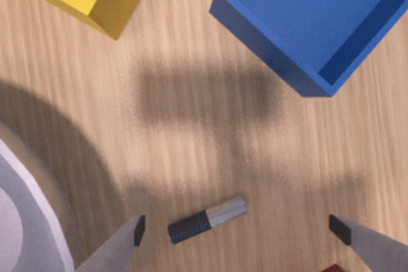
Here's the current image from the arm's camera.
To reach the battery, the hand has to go left.
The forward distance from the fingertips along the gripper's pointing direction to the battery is 2.4 cm.
